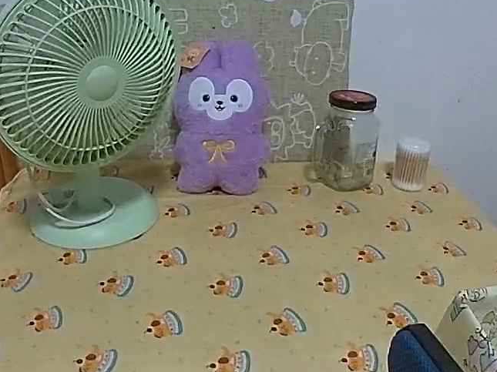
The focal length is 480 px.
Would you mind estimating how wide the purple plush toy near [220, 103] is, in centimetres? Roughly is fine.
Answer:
12 cm.
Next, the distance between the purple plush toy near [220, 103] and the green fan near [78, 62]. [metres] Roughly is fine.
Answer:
0.27 m.
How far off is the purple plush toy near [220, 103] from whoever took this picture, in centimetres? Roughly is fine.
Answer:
66 cm.
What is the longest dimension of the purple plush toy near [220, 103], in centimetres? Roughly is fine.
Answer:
22 cm.
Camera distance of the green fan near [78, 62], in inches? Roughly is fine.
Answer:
17 in.
